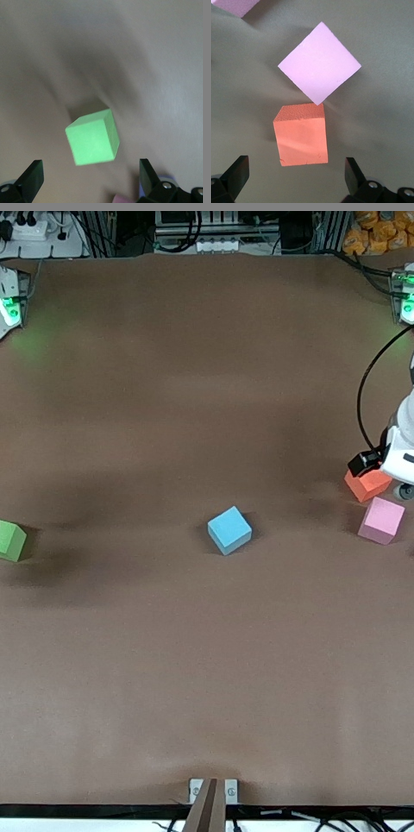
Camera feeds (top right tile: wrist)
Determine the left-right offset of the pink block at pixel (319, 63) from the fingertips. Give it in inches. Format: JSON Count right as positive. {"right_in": 0.9}
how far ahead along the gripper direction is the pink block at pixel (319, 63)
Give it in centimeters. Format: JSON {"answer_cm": 0.9}
